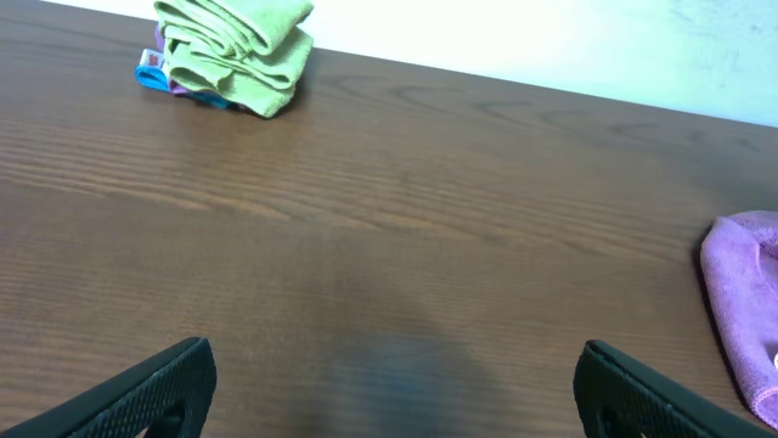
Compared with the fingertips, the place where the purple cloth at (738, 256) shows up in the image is higher.
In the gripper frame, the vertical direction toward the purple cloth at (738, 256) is down.
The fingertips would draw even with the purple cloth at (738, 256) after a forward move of 9.5 in.
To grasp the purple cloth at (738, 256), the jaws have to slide right.
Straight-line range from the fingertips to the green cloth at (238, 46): 14.1 in.
